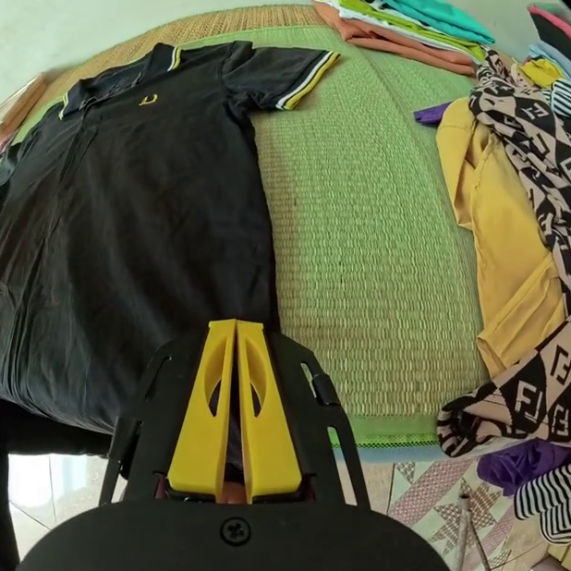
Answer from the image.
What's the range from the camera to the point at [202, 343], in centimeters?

About 10 cm.

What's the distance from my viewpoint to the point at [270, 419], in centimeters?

About 7 cm.

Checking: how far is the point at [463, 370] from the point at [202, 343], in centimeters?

About 19 cm.

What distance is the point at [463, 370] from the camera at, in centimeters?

About 17 cm.

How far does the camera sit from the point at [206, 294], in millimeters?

About 192 mm.

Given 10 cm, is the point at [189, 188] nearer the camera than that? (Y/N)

N.

